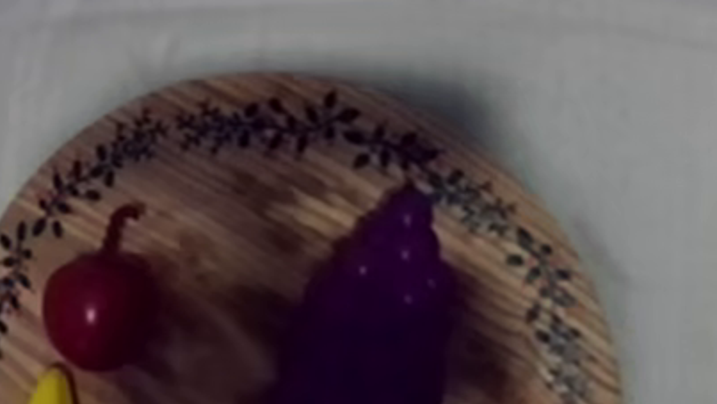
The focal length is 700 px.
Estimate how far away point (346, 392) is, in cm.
24.0
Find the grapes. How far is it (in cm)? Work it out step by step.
Location: (372, 349)
Edge pixels: (285, 329), (445, 385)
Apparent size = sqrt((445 - 285)**2 + (385 - 329)**2) = 170 px
Real size ~ 6.2 cm
Depth = focal length * real size / apparent size = 700 * 6.2 / 170 = 25.5 cm
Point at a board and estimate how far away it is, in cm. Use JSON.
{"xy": [285, 125], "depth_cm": 26.6}
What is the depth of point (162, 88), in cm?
26.0
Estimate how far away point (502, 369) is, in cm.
28.2
